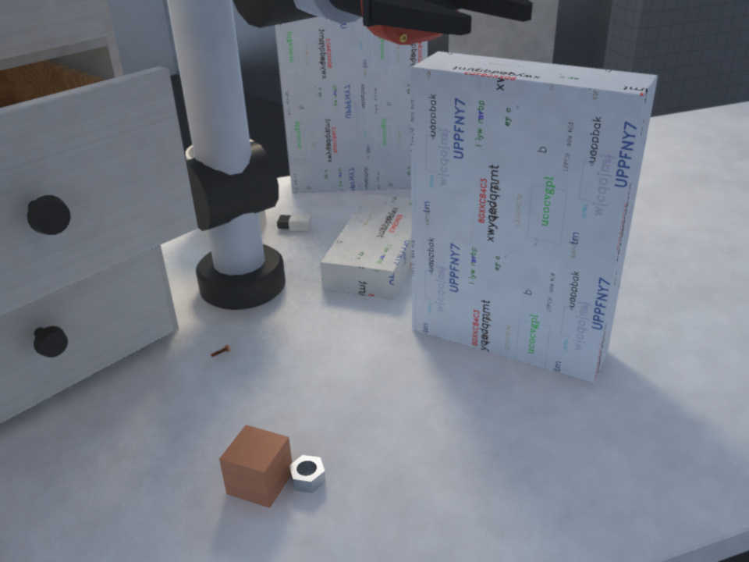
- the box at pixel (523, 204) depth: 61.2 cm.
- camera range to the spot at (504, 145): 59.4 cm.
- measured depth of the spot at (582, 374): 66.8 cm.
- the nut at pixel (309, 480) range from camera: 56.0 cm.
